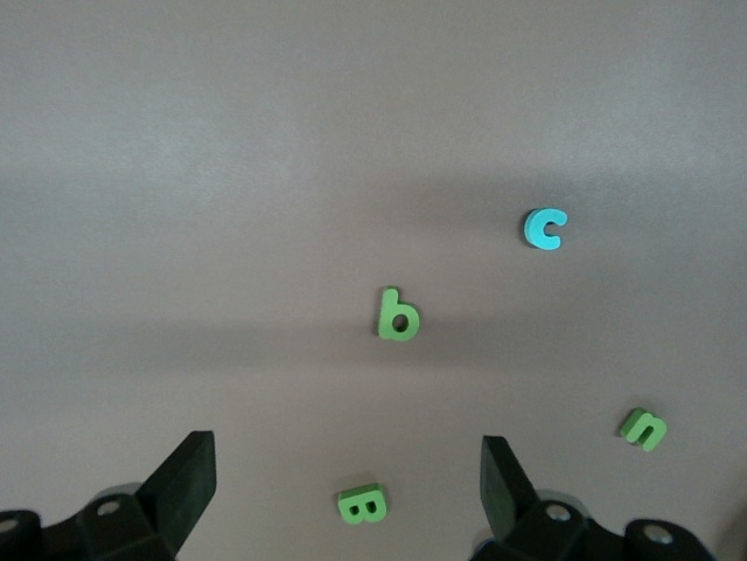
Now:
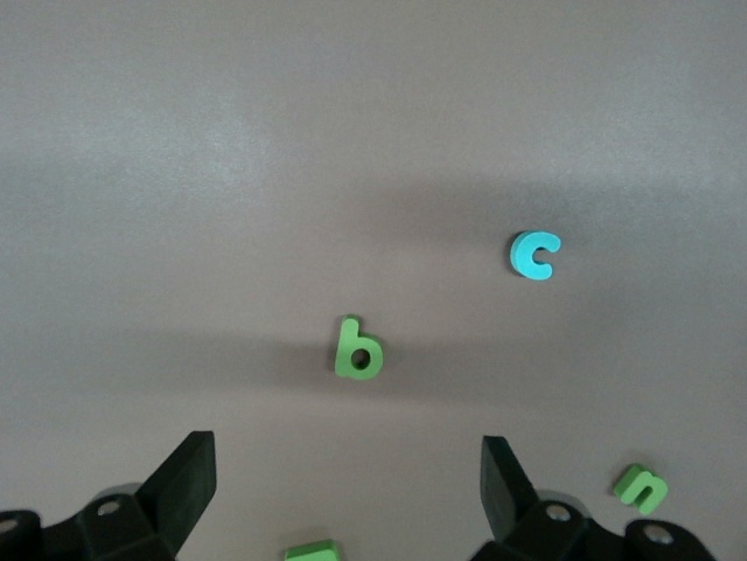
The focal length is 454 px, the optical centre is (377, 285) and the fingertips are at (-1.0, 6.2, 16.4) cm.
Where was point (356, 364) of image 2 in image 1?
[396, 328]
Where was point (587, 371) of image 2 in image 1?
[594, 327]
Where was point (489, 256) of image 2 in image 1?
[506, 231]
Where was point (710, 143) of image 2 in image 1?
[692, 127]
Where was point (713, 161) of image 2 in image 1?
[695, 143]
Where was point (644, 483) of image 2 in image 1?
[646, 423]
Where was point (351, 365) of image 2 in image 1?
[393, 328]
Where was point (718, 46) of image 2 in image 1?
[695, 44]
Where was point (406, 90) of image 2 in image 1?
[432, 93]
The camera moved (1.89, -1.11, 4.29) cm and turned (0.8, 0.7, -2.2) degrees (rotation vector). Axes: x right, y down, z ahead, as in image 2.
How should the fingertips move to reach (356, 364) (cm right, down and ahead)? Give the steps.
In image 1: (396, 328)
Lens distortion: small
Corrected for the turn = (396, 328) rotated by (-0.8, -0.7, 2.2) degrees = (389, 335)
Shift in x = 389 - 356 = 33 px
Pixels from centre = 389 - 377 = 12 px
Depth = (focal length * move right - pixels from centre * move ahead) / shift = (454 * 1.89 - 12 * 4.29) / 33 = (858.06 - 51.48) / 33 = 806.58 / 33 = 24.4 cm
Right of the camera = (x - centre x) * depth / focal length = (356 - 377) * 24.4 / 454 = -1.1 cm
Down from the camera = (y - centre y) * depth / focal length = (364 - 285) * 24.4 / 454 = 4.2 cm
From the fingertips = (right, down, depth) - fingertips = (-1.1, 4.2, 24.4) - (-1.0, 6.2, 16.4) = (-0.1, -2.0, 8.0) cm
Between the fingers? no
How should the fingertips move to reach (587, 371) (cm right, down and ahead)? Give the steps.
In image 1: (594, 327)
Lens distortion: small
Corrected for the turn = (594, 327) rotated by (-0.8, -0.7, 2.2) degrees = (586, 341)
Shift in y = 341 - 371 = -30 px
Pixels from centre = 341 - 285 = 56 px
Depth = (focal length * move down - pixels from centre * move ahead) / shift = (454 * (-1.11) - 56 * 4.29) / (-30) = (-503.94 - 240.24) / (-30) = -744.18 / (-30) = 24.8 cm
Right of the camera = (x - centre x) * depth / focal length = (587 - 377) * 24.8 / 454 = 11.5 cm
Down from the camera = (y - centre y) * depth / focal length = (371 - 285) * 24.8 / 454 = 4.7 cm
From the fingertips = (right, down, depth) - fingertips = (11.5, 4.7, 24.8) - (-1.0, 6.2, 16.4) = (12.5, -1.5, 8.4) cm
Between the fingers? no
